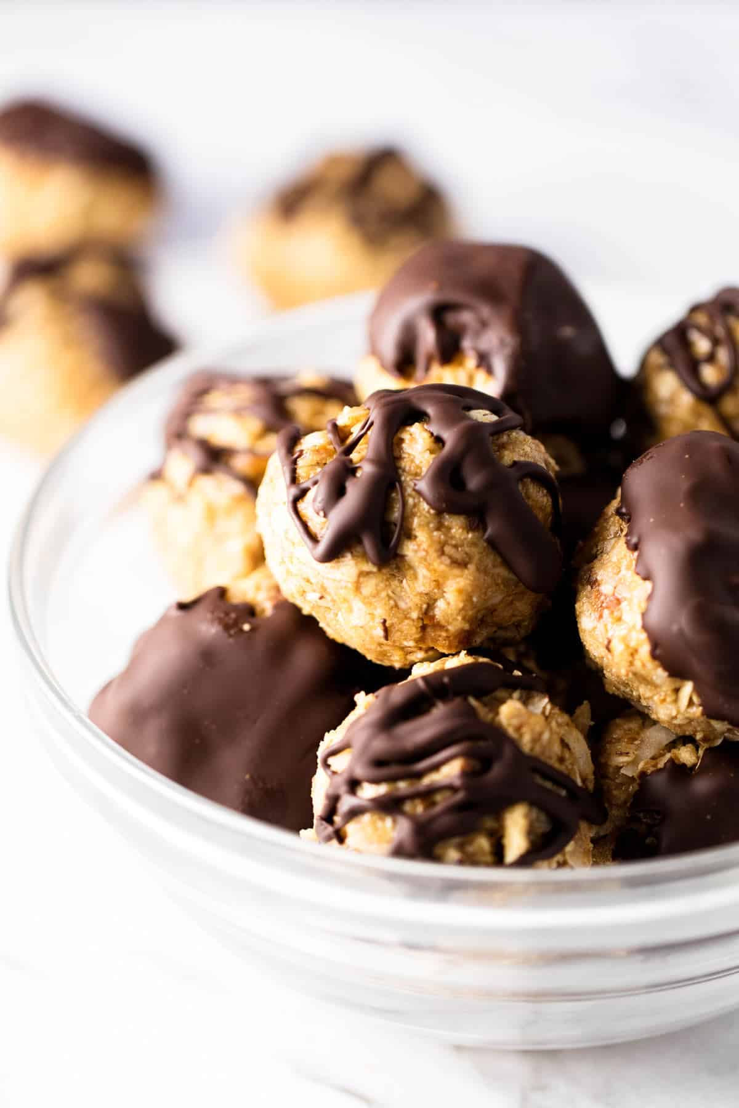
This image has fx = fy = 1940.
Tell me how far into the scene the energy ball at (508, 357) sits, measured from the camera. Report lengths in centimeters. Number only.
24.9

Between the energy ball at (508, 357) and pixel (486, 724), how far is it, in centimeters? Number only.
5.7

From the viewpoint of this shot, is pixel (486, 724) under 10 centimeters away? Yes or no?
no

